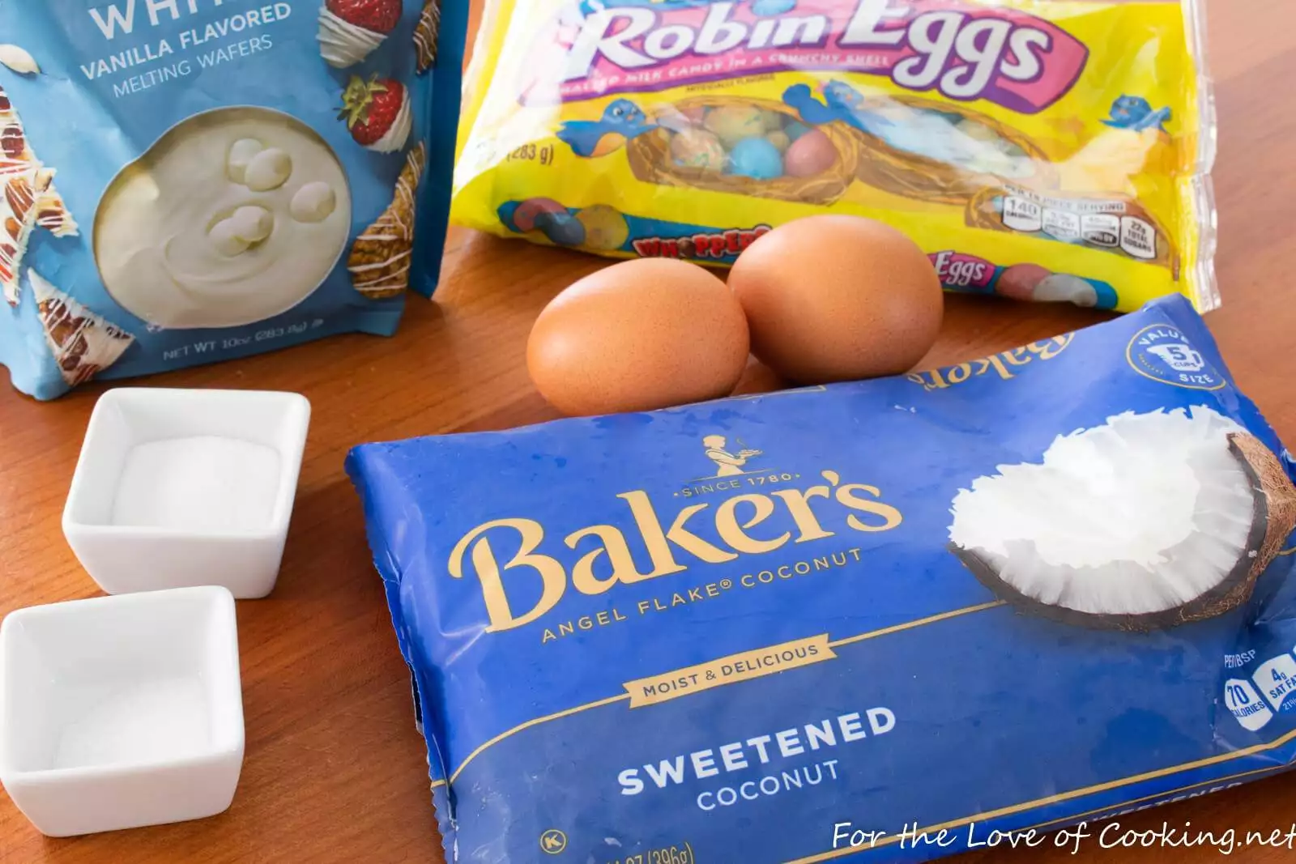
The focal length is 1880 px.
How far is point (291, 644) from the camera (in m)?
0.466
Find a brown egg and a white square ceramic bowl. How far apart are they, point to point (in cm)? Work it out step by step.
Brown egg: at (638, 339), depth ≈ 47.9 cm
White square ceramic bowl: at (183, 512), depth ≈ 46.5 cm
Offset across the image ≈ 12.0 cm
Depth offset = 47.9 - 46.5 = 1.4 cm
Distance = √(offset across the image² + depth offset²) = √(12.0² + 1.4²) = 12.1 cm
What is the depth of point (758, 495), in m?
0.455
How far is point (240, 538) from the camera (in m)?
0.450
